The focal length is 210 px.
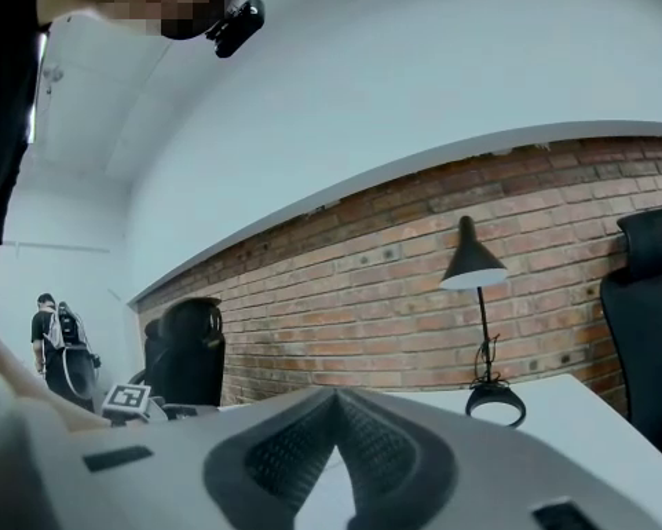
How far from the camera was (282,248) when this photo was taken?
2.942 feet

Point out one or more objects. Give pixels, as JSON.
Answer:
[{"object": "person", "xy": [59, 335]}]

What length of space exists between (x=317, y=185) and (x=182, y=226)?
3.194 ft

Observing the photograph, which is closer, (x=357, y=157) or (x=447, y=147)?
(x=447, y=147)

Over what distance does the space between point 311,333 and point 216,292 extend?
690 mm

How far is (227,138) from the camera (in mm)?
961

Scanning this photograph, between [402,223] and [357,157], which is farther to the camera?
[402,223]

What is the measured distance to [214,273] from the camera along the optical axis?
1.150m

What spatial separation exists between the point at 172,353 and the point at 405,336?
0.751m

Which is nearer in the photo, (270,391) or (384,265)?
(384,265)

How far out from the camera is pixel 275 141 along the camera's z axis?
780mm

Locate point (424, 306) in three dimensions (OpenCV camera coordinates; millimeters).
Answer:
(292, 126, 605)

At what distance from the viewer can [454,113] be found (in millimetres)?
473

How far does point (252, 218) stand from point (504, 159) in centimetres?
92.0

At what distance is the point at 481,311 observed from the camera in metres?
0.472

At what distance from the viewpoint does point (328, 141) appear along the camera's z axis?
0.660 metres

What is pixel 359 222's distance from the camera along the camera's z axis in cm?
73.4

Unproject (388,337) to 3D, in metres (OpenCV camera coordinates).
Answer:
(0.192, 0.240, 0.646)
